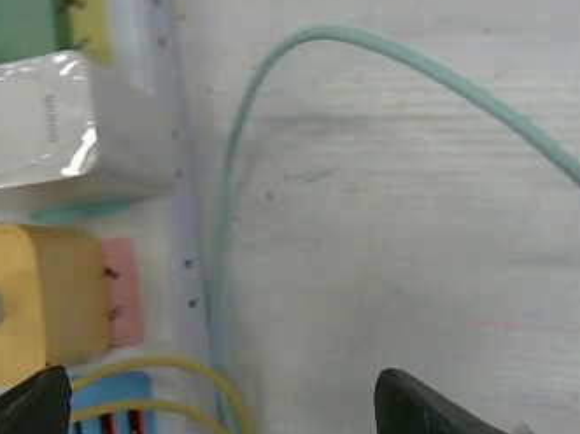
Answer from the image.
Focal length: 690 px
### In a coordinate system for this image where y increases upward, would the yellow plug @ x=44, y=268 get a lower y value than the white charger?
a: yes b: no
a

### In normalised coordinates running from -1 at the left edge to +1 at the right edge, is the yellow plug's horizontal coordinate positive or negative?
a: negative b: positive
a

